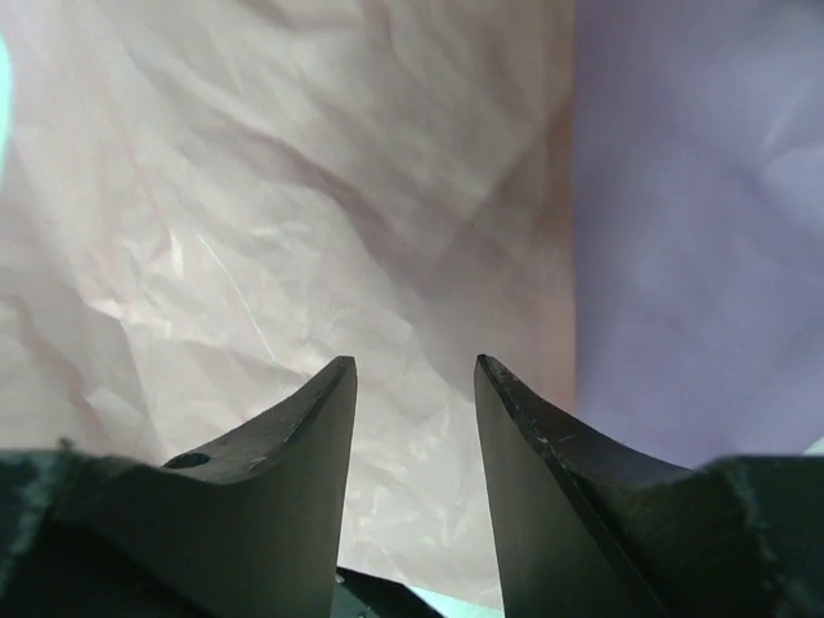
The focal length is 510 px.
Input: Is the closest approach of the TCP's axis to the paper seen at column 259, row 189 within 30 mm?
Output: No
Input: How far ahead of the fingertips is the paper seen at column 259, row 189, measured along the gripper's pointing direction?
Output: 75 mm
